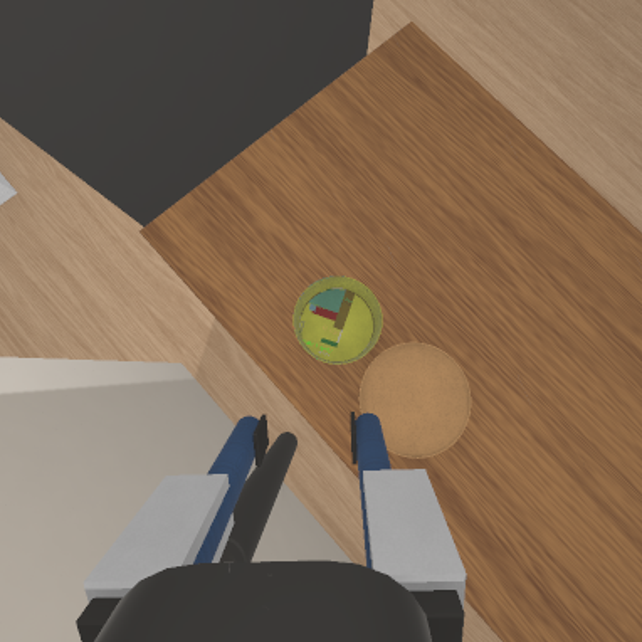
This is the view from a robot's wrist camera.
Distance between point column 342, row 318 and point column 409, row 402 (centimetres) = 19.2
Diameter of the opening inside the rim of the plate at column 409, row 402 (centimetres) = 19.1
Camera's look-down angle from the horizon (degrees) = 81
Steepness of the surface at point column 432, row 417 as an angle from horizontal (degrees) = 0
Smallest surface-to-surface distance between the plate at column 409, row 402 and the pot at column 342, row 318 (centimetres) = 2.1
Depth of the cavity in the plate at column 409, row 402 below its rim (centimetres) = 1.6
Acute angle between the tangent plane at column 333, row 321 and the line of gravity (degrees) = 90
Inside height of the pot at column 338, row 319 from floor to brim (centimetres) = 6.4
